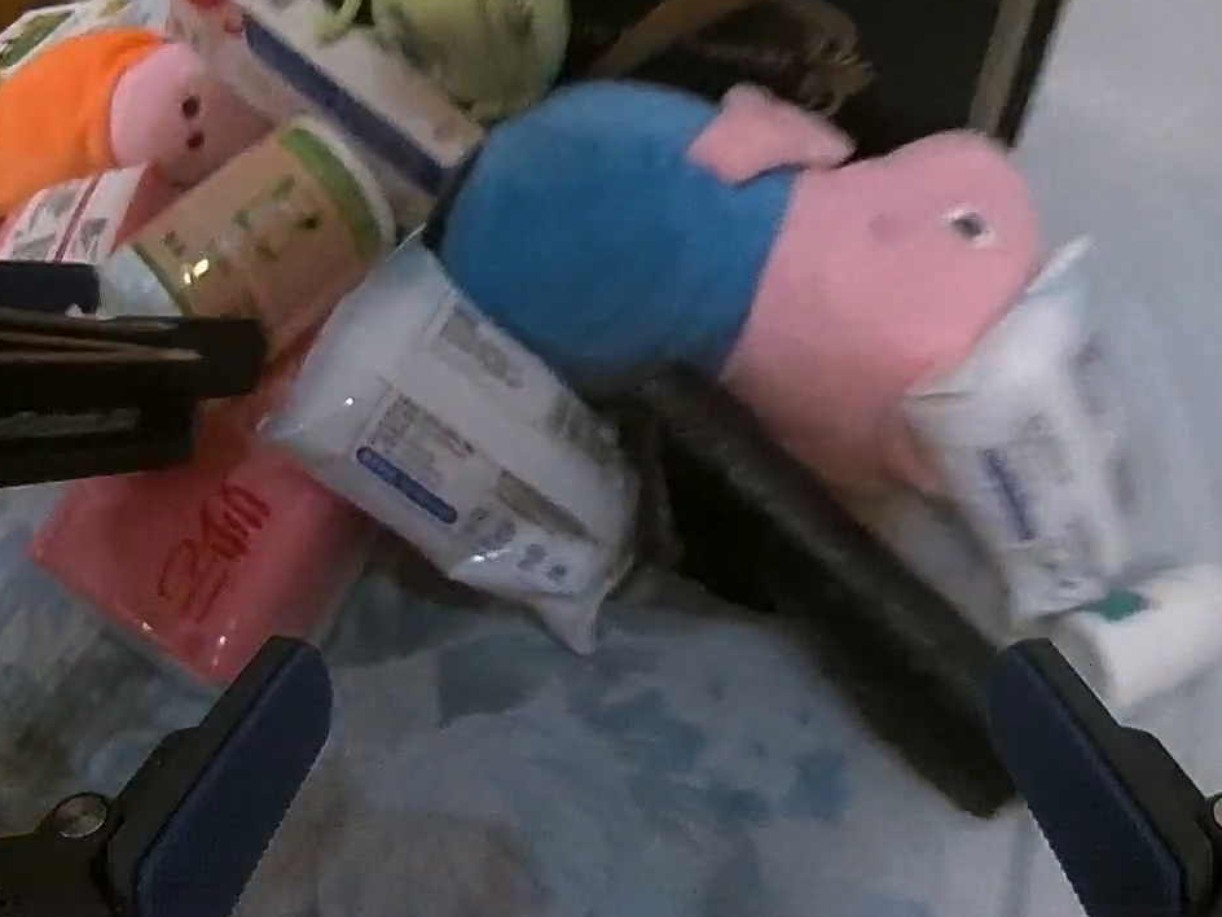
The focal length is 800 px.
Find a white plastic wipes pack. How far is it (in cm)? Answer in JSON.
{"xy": [420, 411], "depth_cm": 19.0}
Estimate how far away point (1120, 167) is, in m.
0.371
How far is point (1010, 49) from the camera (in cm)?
21.2
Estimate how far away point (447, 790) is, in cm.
18.9
